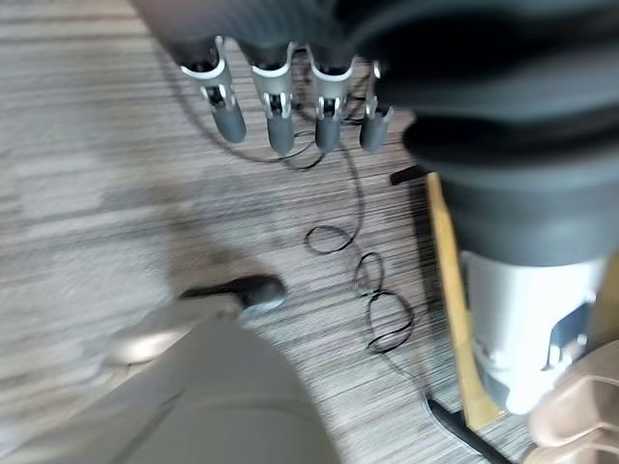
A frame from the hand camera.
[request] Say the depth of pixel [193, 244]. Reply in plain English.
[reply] Relative to the camera, pixel [193, 244] sits at a depth of 55.0 cm.
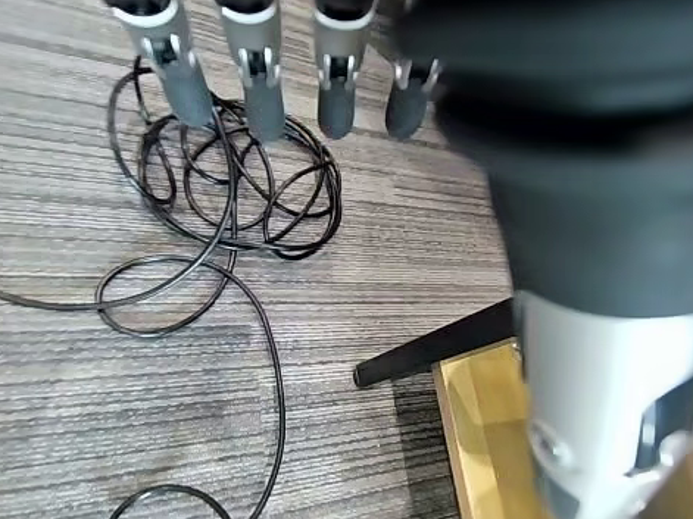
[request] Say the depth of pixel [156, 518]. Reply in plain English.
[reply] Relative to the camera, pixel [156, 518] sits at a depth of 32.1 cm.
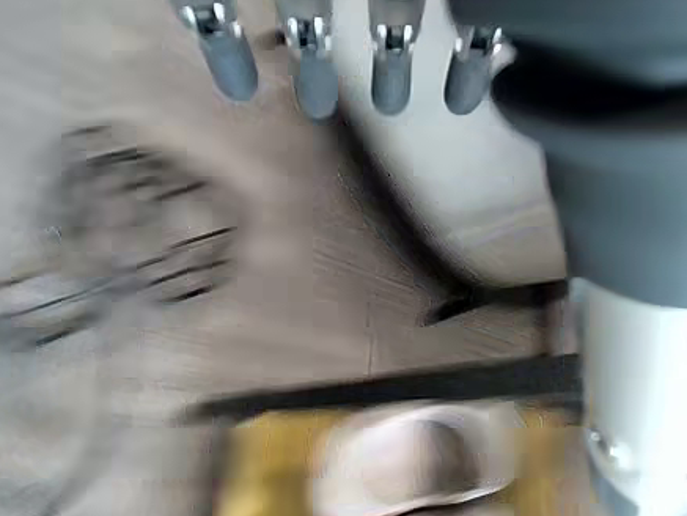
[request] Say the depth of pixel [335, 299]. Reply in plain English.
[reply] Relative to the camera, pixel [335, 299] sits at a depth of 80.2 cm.
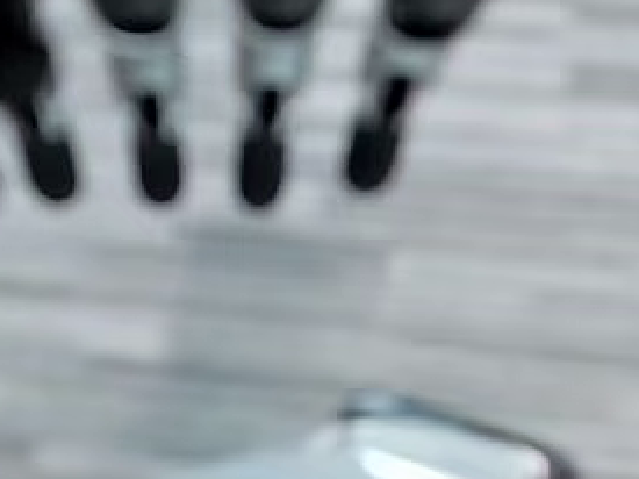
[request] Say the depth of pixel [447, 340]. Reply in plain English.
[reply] Relative to the camera, pixel [447, 340] sits at a depth of 65.3 cm.
